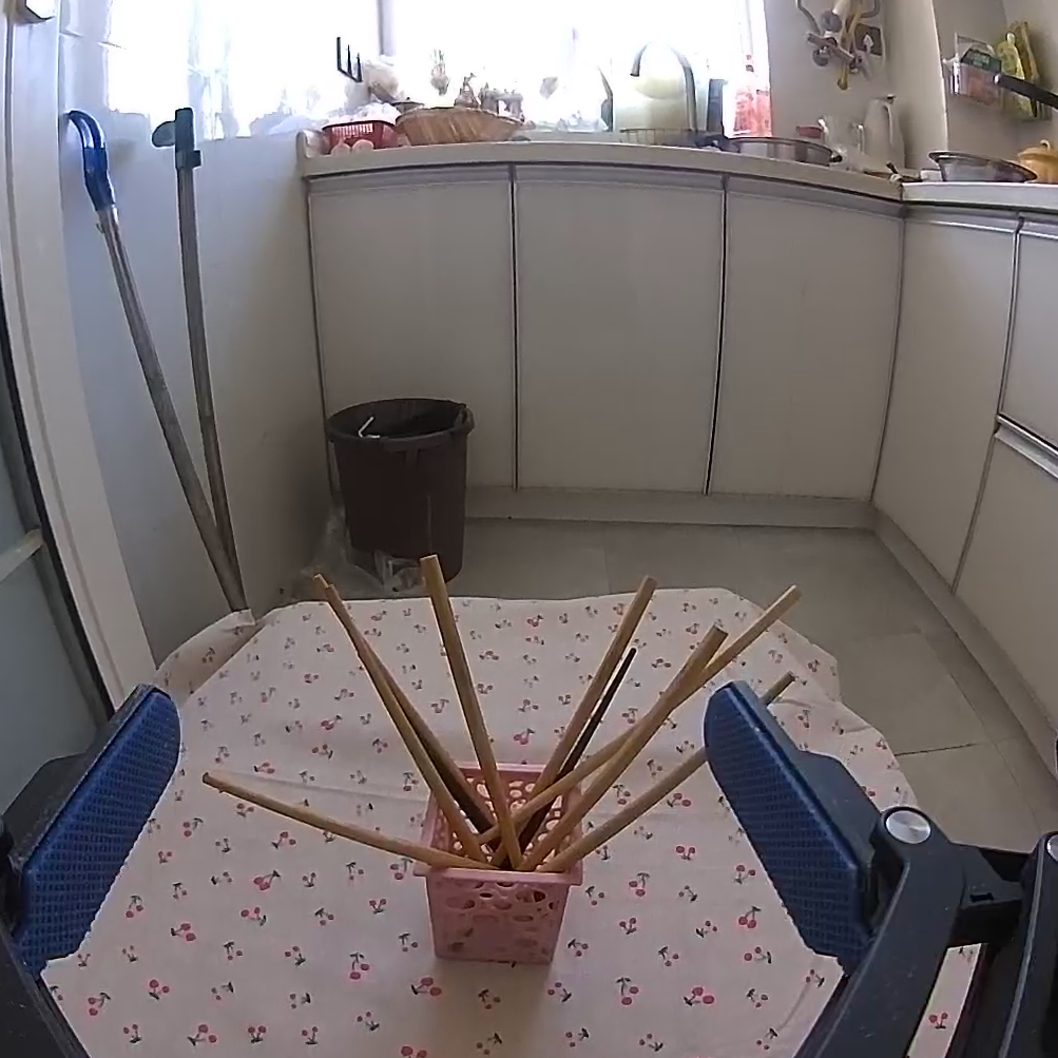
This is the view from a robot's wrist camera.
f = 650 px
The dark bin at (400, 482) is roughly 0.22 metres across.
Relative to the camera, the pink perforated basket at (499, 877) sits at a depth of 0.26 metres.
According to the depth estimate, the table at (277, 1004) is 0.28 metres from the camera.
